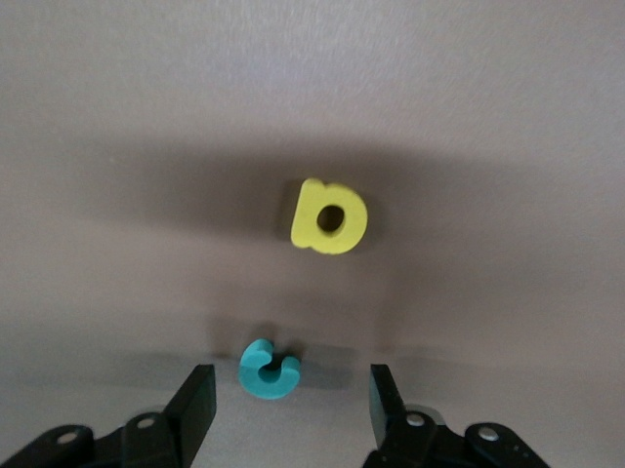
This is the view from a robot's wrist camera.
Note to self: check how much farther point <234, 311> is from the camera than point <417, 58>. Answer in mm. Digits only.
30

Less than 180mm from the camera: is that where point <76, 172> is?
Yes.

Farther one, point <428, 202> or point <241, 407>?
point <241, 407>

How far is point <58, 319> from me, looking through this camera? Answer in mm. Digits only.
151

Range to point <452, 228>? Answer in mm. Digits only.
141

